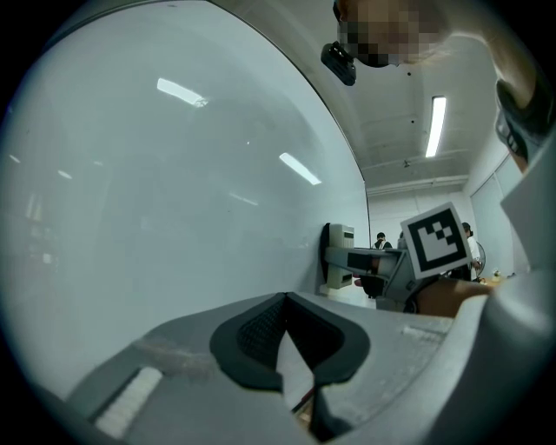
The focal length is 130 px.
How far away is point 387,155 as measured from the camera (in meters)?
2.42

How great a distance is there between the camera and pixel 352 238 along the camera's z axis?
9.30 inches

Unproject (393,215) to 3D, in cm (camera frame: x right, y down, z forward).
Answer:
(295.2, -19.4, 281.9)

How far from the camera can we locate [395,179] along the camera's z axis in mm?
2633

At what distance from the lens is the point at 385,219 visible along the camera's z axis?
2964mm

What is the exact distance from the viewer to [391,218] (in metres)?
2.85

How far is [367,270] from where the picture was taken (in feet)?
0.51

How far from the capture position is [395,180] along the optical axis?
2.64 metres

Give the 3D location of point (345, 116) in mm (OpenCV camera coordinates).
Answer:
(1331, -2209, 2085)

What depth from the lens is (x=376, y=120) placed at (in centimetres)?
192.1

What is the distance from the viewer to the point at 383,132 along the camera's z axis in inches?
81.21
